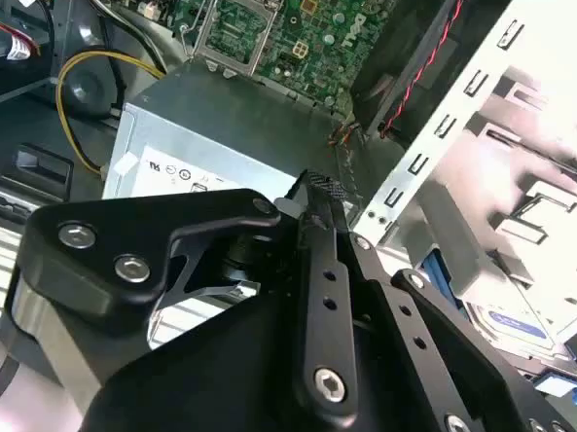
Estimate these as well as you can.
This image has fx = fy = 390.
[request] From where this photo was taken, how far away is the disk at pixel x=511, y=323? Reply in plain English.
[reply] The disk at pixel x=511, y=323 appears at a camera distance of 32.0 cm.
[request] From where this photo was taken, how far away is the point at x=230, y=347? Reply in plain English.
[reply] The point at x=230, y=347 appears at a camera distance of 7.5 cm.
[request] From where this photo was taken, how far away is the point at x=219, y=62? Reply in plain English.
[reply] The point at x=219, y=62 appears at a camera distance of 29.5 cm.
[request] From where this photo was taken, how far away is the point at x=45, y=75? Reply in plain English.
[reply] The point at x=45, y=75 appears at a camera distance of 31.4 cm.
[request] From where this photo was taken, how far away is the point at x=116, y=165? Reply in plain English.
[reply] The point at x=116, y=165 appears at a camera distance of 21.7 cm.
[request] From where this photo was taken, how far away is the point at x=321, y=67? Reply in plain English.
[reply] The point at x=321, y=67 appears at a camera distance of 31.7 cm.
